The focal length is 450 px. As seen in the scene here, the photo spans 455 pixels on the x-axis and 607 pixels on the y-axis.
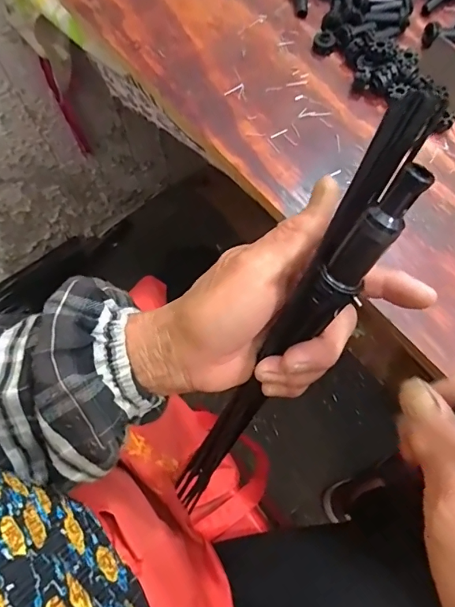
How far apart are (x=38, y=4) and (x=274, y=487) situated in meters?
1.011

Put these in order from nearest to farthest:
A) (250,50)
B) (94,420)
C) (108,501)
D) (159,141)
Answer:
(94,420) < (108,501) < (250,50) < (159,141)

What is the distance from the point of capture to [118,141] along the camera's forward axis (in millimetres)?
1036

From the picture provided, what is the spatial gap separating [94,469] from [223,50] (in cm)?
35.8

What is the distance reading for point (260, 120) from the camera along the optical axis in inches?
14.77

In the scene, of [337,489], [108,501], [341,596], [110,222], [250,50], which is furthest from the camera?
[110,222]

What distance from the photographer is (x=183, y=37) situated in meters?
0.413

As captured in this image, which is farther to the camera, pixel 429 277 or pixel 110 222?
pixel 110 222

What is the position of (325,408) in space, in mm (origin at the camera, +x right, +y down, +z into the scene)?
(234, 251, 1078)

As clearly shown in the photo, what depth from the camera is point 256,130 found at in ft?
1.223

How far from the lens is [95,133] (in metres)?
0.983

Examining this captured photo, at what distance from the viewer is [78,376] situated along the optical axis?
23.3 centimetres

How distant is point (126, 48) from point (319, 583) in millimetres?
576

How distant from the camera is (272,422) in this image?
43.66 inches

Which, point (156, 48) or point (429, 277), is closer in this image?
point (429, 277)

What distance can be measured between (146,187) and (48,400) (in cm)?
106.2

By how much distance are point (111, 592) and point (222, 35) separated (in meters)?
0.441

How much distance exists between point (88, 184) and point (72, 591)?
97.5 centimetres

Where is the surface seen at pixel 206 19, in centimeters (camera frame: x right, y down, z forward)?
(-2.0, -26.5, 42.1)

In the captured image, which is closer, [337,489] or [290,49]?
[290,49]

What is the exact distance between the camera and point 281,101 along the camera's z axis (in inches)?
15.11

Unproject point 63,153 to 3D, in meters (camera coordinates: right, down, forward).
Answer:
(-0.342, -0.312, 0.939)

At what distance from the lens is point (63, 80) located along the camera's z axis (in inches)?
26.38
